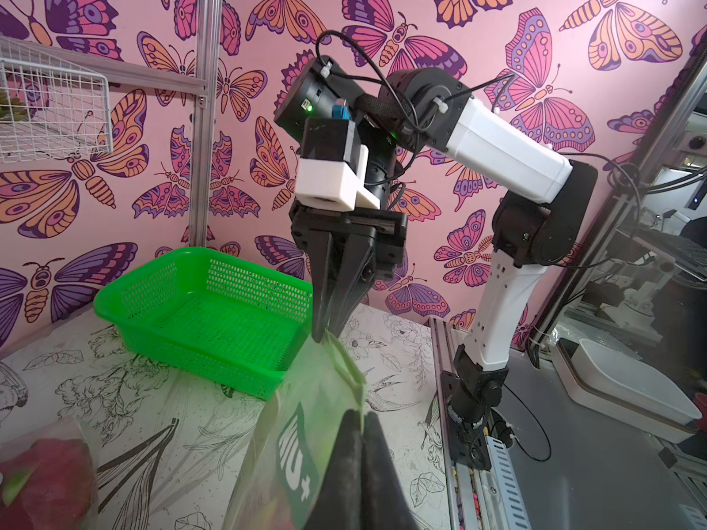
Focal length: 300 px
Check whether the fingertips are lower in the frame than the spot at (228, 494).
no

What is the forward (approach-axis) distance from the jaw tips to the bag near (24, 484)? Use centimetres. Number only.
8.9

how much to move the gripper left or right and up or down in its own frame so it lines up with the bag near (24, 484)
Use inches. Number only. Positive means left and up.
(+11.9, -7.9)

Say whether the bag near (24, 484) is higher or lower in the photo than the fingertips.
lower

